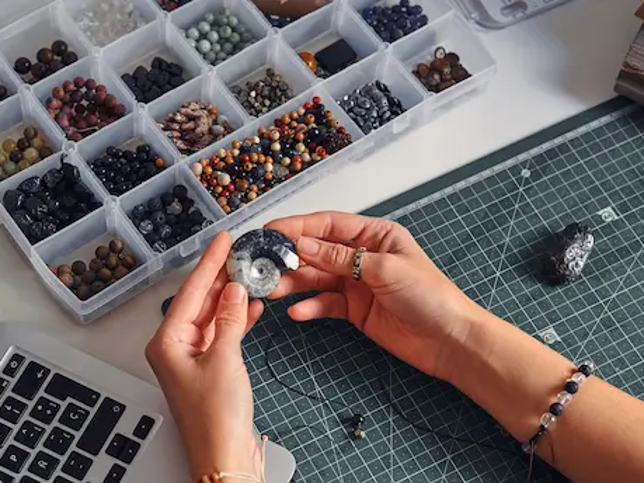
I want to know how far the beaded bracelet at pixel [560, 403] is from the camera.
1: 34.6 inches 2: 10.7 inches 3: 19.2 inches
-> 1
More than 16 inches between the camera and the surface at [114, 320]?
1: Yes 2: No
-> 1
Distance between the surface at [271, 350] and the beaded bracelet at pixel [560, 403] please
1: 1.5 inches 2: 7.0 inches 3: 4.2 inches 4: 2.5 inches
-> 2
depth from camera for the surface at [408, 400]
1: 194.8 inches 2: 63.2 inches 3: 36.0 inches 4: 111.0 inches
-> 3
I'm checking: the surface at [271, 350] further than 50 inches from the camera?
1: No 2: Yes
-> 1
